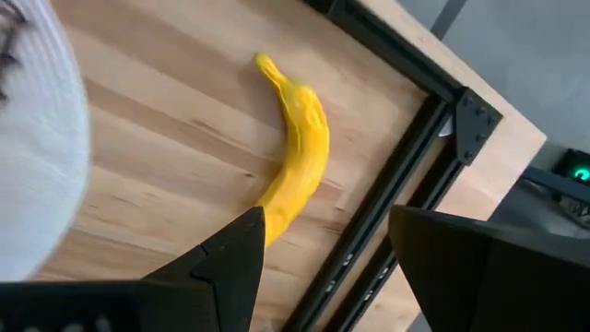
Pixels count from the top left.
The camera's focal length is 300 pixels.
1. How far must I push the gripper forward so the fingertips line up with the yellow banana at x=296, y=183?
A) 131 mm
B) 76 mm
A
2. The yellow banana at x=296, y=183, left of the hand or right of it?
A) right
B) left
B
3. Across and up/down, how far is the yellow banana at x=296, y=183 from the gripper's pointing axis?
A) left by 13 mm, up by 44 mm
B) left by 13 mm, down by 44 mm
B
